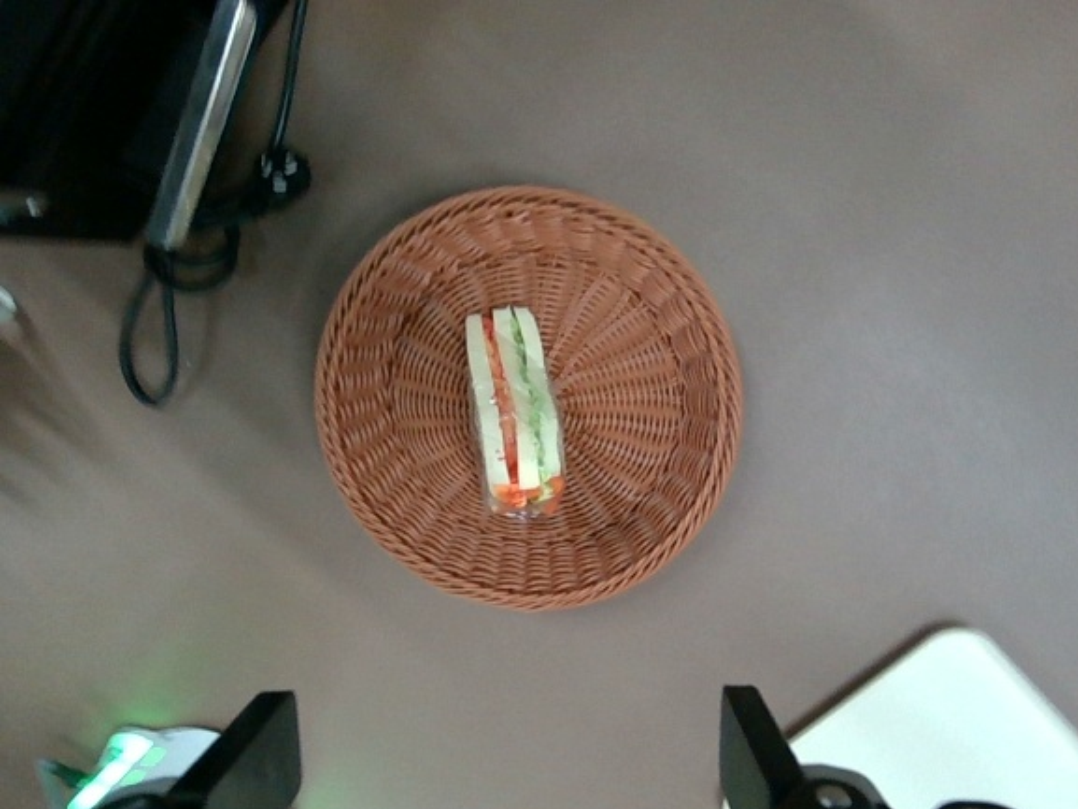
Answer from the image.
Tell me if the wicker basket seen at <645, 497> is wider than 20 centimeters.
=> Yes
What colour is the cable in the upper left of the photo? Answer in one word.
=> Black
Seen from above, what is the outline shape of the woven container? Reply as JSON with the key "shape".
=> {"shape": "round"}
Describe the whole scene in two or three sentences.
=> A round brown wicker basket sits on a plain greyish surface with a wrapped sandwich inside it. A black object and a looped black cable are at the upper left, and part of a white object with a rounded corner shows at the lower right. Two dark gripper fingers reach in from the bottom edge.
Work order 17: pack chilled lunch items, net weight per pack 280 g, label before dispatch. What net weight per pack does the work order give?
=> The work order gives a net weight of 280 g per pack.
